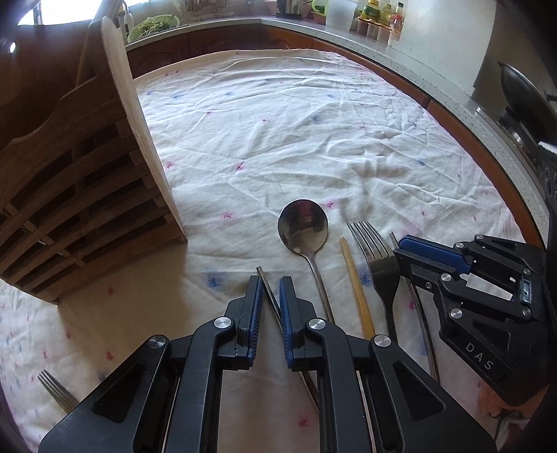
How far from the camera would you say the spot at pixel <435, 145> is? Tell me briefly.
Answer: The spot at pixel <435, 145> has a depth from the camera of 21.8 centimetres.
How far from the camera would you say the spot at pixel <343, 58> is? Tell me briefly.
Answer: The spot at pixel <343, 58> has a depth from the camera of 35.0 centimetres.
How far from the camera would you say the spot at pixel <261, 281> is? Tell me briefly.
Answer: The spot at pixel <261, 281> has a depth from the camera of 12.0 centimetres.
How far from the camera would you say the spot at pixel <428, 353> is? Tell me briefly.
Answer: The spot at pixel <428, 353> has a depth from the camera of 10.0 centimetres.
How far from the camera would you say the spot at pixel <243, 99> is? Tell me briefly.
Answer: The spot at pixel <243, 99> has a depth from the camera of 23.7 centimetres.
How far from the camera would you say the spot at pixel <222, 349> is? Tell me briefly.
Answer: The spot at pixel <222, 349> has a depth from the camera of 7.0 centimetres.
